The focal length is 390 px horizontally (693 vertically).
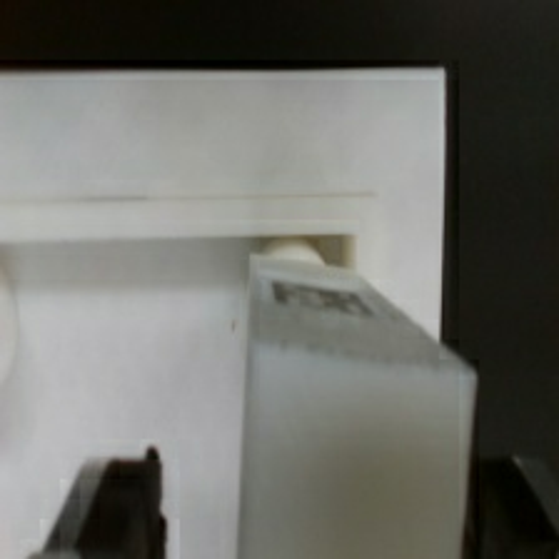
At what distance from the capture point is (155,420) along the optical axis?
14.8 centimetres

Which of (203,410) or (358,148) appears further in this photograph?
(203,410)

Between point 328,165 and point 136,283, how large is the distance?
74 millimetres

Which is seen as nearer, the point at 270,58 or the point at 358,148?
the point at 358,148

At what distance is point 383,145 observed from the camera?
11.6 centimetres

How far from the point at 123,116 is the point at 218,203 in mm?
29

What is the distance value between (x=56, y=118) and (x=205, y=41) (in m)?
0.050

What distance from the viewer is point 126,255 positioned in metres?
0.141

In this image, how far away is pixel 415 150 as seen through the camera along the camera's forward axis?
0.382 ft

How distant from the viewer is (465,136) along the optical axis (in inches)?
5.68

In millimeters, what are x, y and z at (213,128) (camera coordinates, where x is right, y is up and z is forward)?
(-20, 24, 113)

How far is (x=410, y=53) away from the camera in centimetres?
14.0

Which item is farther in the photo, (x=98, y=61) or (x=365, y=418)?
(x=98, y=61)

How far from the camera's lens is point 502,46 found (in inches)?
5.58

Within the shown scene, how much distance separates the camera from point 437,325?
0.122m

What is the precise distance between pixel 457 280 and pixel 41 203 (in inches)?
5.54

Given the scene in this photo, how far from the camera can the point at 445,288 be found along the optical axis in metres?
0.150

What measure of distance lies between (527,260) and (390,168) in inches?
2.81

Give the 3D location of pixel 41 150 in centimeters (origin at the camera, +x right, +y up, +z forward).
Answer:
(-6.8, 2.0, 11.1)

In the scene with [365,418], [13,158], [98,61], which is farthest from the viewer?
[98,61]

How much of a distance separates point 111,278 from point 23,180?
3.6cm

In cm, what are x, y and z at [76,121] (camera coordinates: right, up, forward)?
(-5.8, 2.4, 11.1)

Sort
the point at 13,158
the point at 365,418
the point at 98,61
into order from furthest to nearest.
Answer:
1. the point at 98,61
2. the point at 13,158
3. the point at 365,418
